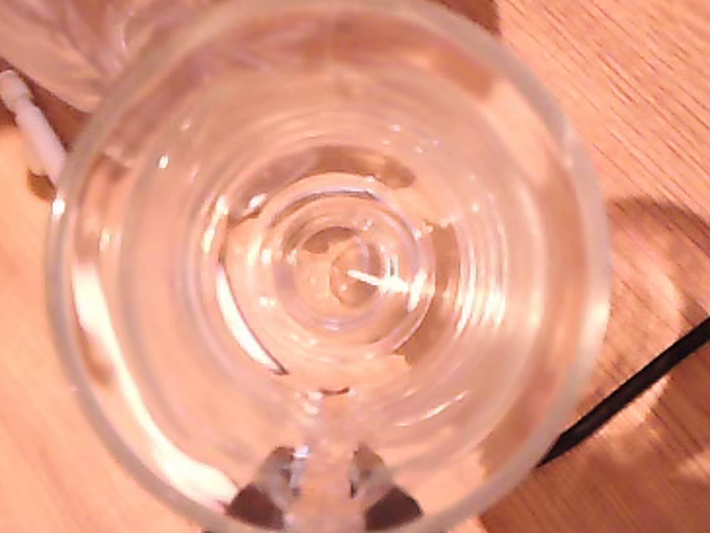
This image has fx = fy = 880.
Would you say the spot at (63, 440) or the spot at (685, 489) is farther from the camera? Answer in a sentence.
I'd go with the spot at (63, 440).
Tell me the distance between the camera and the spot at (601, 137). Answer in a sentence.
The depth is 0.228 m.
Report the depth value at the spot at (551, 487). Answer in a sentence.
The depth is 0.217 m.
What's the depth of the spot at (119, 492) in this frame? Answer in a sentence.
The camera is 0.238 m from the spot at (119, 492).
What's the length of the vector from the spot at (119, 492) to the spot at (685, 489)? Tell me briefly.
~0.144 m
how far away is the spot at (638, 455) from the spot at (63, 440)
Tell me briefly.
About 0.152 m, straight-line.
